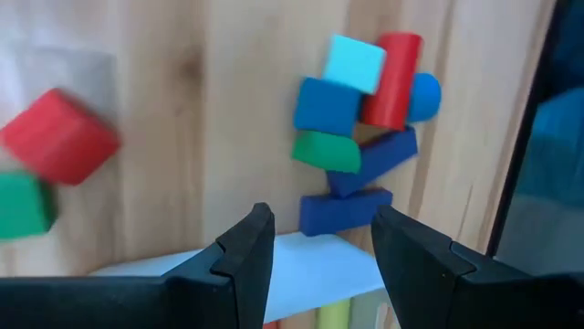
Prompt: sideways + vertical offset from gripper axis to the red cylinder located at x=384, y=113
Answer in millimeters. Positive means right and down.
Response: [+47, -23]

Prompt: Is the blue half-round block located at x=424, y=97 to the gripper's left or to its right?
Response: right

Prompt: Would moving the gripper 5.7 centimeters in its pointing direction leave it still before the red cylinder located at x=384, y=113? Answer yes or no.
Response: yes

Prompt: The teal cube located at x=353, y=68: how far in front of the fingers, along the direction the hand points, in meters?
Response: 0.093

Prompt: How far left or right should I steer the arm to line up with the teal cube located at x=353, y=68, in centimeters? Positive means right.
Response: +2.5

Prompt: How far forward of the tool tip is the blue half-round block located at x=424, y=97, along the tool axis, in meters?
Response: 0.116

